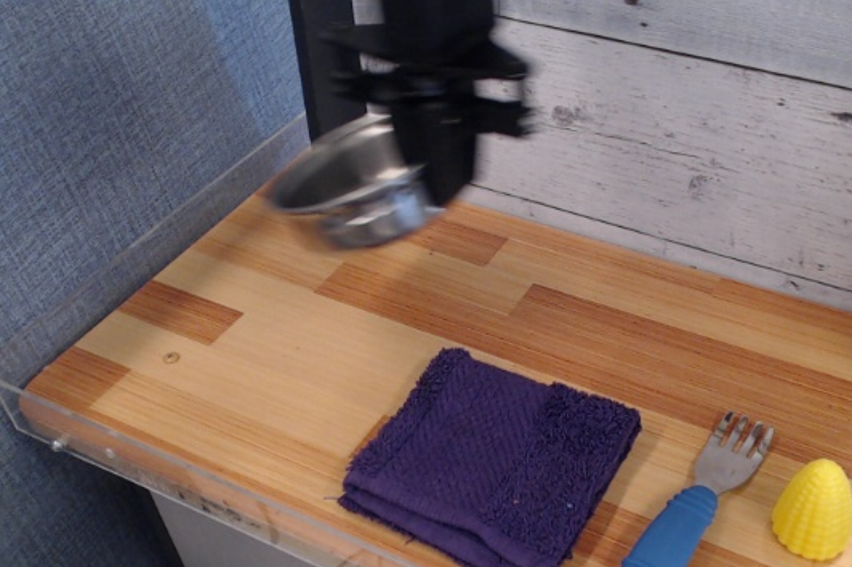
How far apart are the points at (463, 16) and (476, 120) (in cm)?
4.1
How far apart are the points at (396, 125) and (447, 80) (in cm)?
3.1
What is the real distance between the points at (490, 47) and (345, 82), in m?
0.075
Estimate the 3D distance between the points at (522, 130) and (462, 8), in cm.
5.5
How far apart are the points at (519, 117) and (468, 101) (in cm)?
2.7
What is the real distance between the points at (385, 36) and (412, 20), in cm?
1.8
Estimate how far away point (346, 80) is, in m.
0.431
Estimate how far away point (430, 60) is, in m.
0.386
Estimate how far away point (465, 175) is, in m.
0.437
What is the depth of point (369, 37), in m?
0.414
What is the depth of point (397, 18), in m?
0.381
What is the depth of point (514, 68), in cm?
37.9
